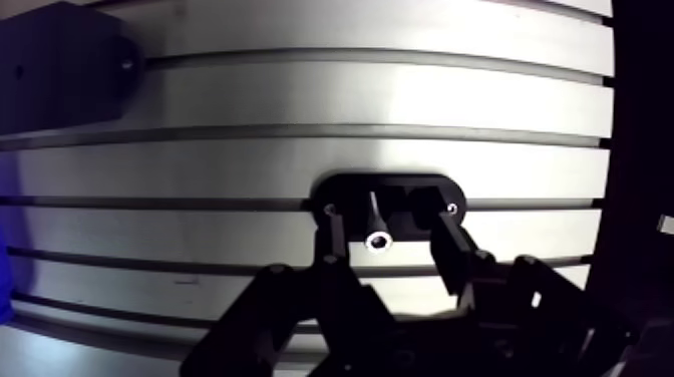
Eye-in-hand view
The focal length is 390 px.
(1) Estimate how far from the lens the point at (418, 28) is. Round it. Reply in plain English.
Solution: About 9 inches.
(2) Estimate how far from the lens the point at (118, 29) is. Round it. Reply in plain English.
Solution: About 9 inches.
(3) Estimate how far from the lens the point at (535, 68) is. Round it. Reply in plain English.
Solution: About 9 inches.
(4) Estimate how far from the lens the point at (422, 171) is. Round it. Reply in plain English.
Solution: About 10 inches.
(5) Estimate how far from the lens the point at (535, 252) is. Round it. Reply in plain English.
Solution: About 11 inches.
